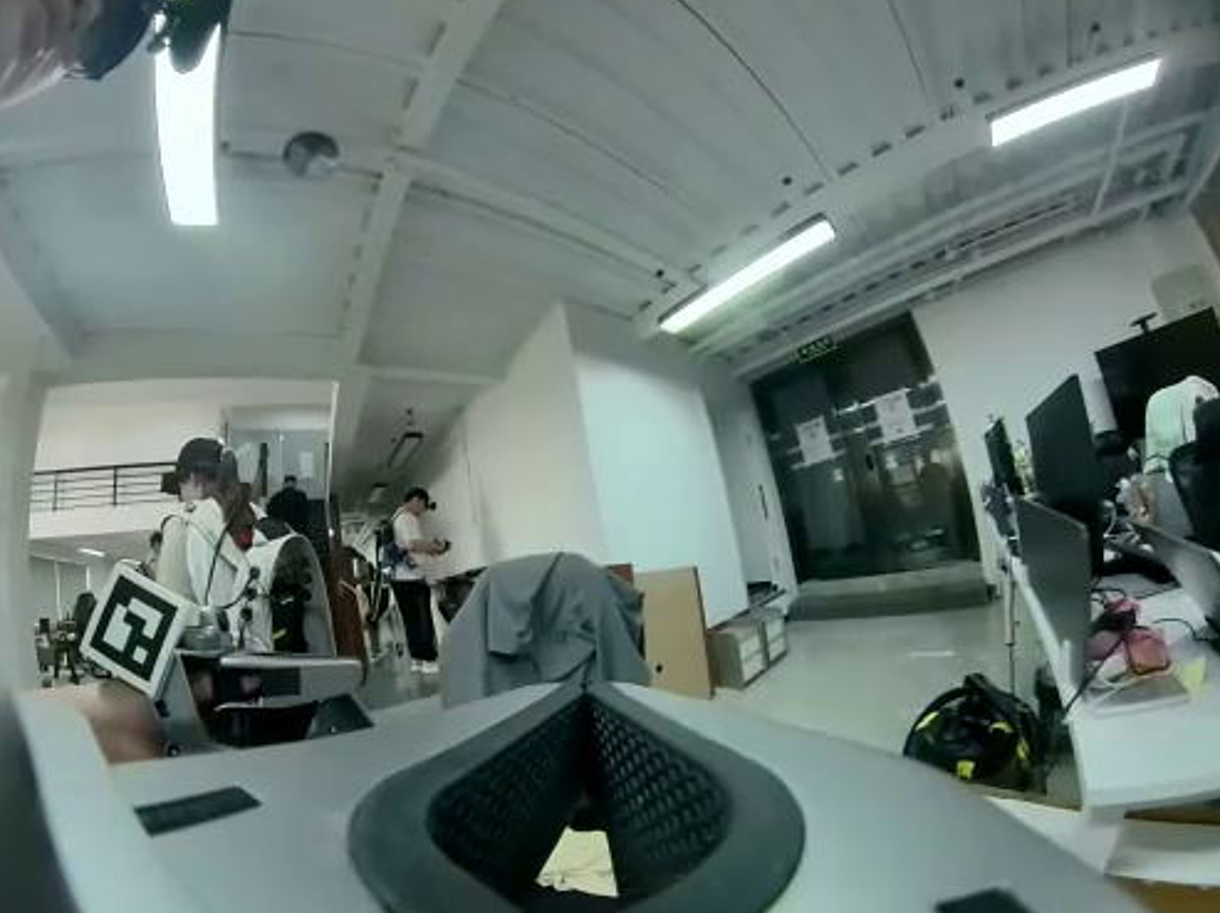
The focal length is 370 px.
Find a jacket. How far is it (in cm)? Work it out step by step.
Pixel: (540, 624)
Edge pixels: (443, 636), (642, 613)
Apparent span = sqrt((642 - 443)**2 + (636 - 613)**2) = 200 px
True span ~ 51.9 cm
Depth = focal length * true span / apparent span = 370 * 51.9 / 200 = 96.0 cm
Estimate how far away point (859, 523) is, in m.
3.31
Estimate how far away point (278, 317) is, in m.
1.97
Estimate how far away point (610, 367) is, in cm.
266.6
